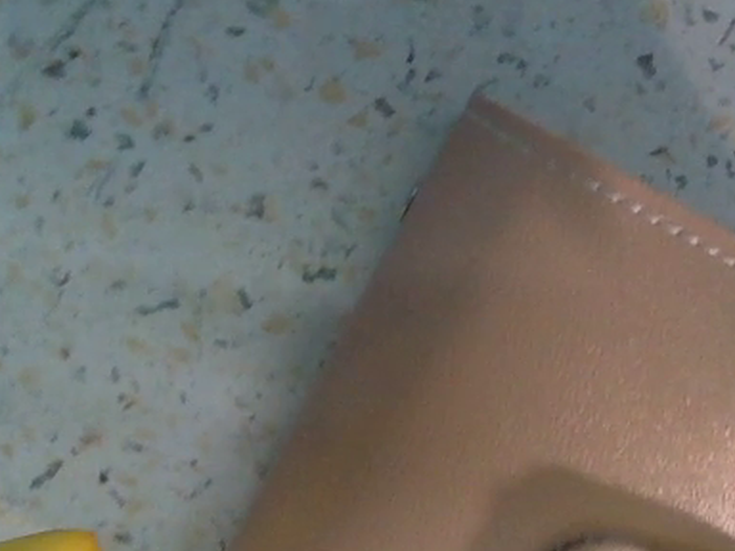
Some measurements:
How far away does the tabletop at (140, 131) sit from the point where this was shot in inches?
4
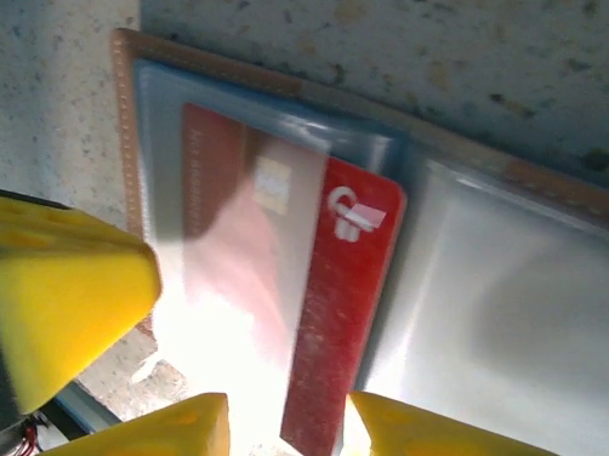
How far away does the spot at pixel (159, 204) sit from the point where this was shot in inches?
5
